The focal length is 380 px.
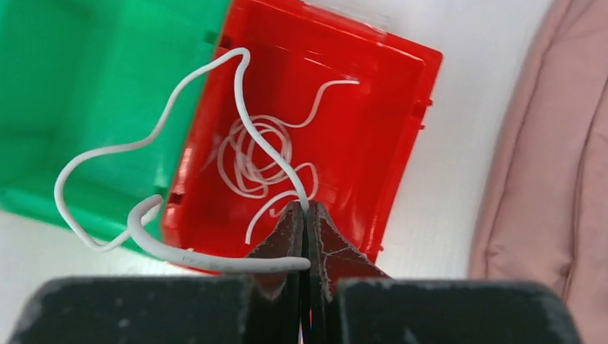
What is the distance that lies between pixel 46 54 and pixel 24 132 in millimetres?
52

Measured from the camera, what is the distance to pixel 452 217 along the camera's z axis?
0.955ft

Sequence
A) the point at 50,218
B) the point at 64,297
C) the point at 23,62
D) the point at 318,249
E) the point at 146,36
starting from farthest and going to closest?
1. the point at 146,36
2. the point at 50,218
3. the point at 23,62
4. the point at 318,249
5. the point at 64,297

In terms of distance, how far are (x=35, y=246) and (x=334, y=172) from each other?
232 mm

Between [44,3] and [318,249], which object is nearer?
[318,249]

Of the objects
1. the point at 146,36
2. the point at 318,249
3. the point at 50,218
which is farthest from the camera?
the point at 146,36

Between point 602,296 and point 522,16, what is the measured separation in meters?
0.219

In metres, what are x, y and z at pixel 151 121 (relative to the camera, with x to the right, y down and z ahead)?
(-0.112, -0.037, 0.278)

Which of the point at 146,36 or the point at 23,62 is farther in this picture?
the point at 146,36

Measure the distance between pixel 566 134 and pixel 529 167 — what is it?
3.6 centimetres

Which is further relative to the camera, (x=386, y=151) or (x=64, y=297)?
(x=386, y=151)

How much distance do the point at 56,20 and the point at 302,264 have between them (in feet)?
0.794

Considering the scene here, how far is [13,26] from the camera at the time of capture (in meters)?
0.205

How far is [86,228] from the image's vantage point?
243mm

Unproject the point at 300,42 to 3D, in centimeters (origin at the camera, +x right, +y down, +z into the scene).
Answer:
(-0.2, -8.3, 23.9)

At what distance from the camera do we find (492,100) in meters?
0.285

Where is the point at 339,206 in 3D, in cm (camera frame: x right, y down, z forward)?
(2.7, 2.6, 27.8)

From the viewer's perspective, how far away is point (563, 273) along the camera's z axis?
11.14 inches

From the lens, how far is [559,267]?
0.282 metres

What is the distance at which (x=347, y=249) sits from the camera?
0.096m

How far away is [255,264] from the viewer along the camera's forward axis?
0.085 metres

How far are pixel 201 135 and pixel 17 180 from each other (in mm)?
138

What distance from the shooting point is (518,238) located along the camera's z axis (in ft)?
0.916
